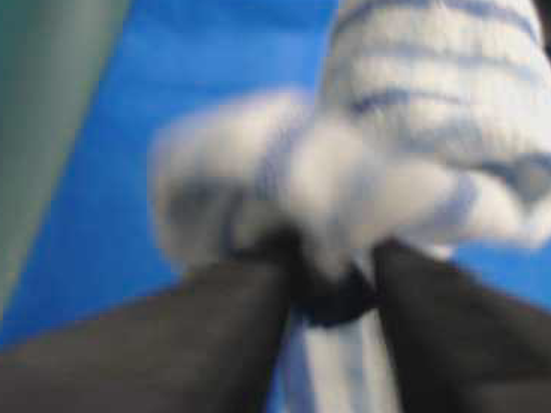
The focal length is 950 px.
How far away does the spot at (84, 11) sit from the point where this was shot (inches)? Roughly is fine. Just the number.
27

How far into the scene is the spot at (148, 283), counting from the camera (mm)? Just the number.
607

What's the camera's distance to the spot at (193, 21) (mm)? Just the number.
753

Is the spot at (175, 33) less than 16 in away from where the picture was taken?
No

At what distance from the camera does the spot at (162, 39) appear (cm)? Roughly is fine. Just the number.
75

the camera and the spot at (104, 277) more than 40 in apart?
No

